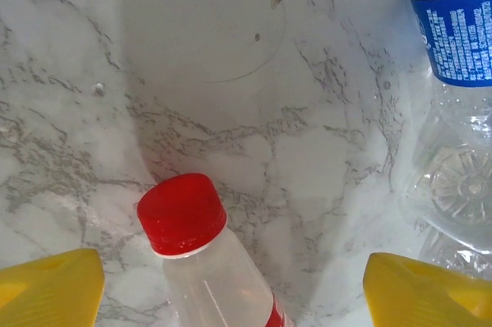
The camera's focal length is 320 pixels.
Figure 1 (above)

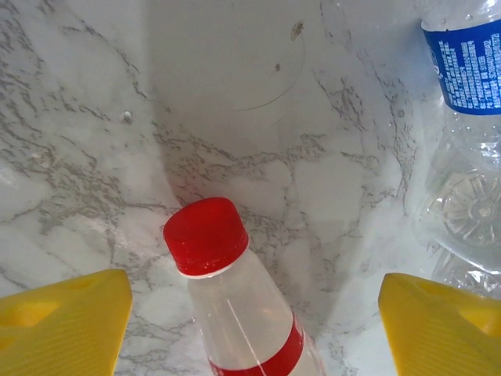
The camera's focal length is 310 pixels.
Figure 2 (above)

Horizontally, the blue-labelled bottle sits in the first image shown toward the right.
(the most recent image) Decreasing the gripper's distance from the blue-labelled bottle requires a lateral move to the right.
